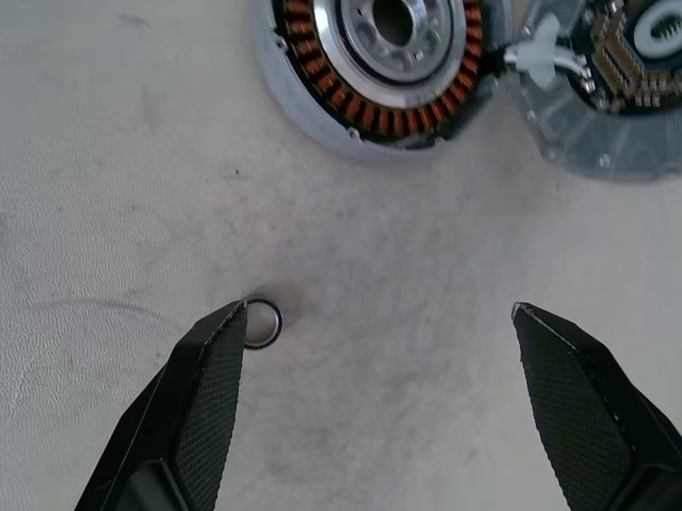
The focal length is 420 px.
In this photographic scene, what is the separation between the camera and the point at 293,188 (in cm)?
14.2

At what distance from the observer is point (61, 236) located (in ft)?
0.381

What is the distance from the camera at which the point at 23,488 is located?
11.3cm

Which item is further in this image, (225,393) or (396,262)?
(396,262)

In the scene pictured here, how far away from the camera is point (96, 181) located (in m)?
0.119

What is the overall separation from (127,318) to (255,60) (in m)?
0.089

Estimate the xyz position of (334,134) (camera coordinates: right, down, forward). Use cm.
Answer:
(-0.1, -4.2, 14.3)

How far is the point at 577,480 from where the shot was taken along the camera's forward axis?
0.251 ft

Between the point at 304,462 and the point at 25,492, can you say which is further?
the point at 304,462

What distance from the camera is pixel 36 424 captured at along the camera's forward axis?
115mm

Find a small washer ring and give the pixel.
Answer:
[261,323]

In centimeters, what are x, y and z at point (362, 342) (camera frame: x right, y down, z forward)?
(1.0, 3.2, 15.6)

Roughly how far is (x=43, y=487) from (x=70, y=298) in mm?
52

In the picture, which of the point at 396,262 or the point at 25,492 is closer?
the point at 25,492

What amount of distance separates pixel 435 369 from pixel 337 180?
0.086 m

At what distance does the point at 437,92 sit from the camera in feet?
0.498

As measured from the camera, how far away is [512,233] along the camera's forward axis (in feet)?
0.593

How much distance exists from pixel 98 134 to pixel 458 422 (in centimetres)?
16.9
